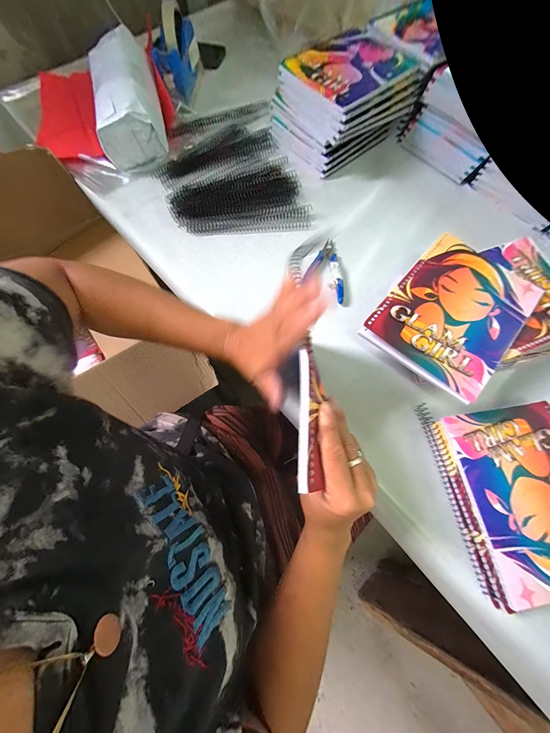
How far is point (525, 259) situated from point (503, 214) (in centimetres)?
20.3

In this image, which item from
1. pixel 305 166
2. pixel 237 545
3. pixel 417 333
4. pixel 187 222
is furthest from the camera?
pixel 305 166

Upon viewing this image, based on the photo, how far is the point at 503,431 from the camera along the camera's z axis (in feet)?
1.068

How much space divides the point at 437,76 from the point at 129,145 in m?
0.544

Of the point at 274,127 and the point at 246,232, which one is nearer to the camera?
the point at 246,232

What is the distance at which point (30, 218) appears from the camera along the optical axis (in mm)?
530

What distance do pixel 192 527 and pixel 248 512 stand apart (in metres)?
0.143

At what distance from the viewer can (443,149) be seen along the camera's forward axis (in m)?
0.497

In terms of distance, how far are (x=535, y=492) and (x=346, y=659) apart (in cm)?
118.6

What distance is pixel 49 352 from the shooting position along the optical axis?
219mm

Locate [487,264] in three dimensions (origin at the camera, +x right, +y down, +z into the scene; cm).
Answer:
(28.2, -13.6, 34.6)

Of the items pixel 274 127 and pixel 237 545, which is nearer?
pixel 237 545

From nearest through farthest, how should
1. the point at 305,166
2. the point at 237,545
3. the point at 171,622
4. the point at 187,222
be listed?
the point at 171,622 → the point at 237,545 → the point at 187,222 → the point at 305,166

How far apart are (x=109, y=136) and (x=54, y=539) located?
56.8 cm

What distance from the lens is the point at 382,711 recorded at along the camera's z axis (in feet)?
2.808

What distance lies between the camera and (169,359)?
0.550m

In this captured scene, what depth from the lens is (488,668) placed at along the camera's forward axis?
48.2cm

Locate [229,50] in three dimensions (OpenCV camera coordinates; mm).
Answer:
(-107, -748, 616)

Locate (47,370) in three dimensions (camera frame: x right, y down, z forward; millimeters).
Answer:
(-188, 4, 216)

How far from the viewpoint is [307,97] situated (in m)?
0.437

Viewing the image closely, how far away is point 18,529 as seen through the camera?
13.7cm

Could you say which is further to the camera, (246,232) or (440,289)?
(246,232)

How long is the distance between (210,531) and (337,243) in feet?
1.509
